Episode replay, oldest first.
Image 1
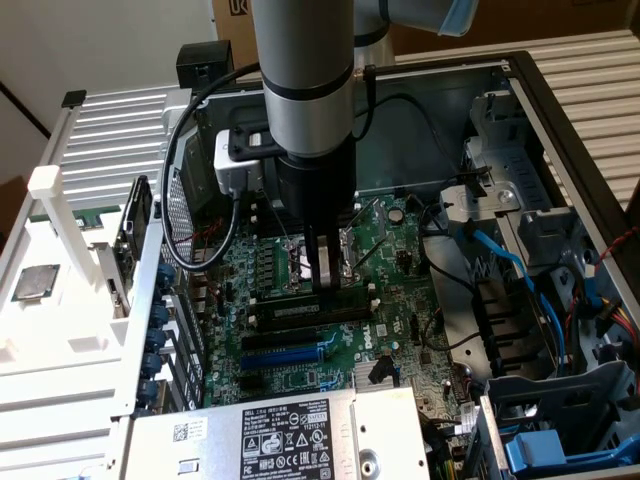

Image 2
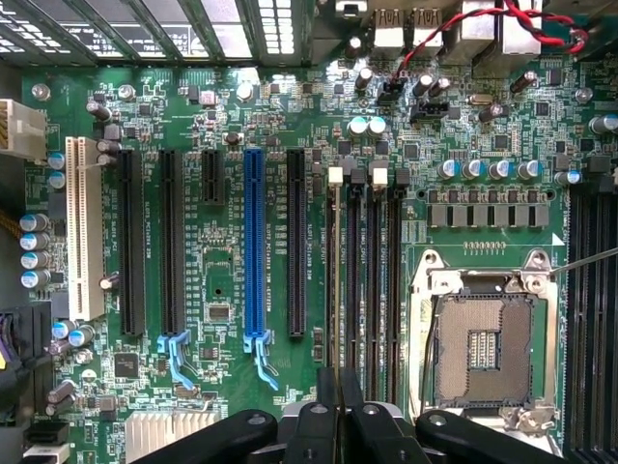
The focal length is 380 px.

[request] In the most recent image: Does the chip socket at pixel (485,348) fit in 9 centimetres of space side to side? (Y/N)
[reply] Y
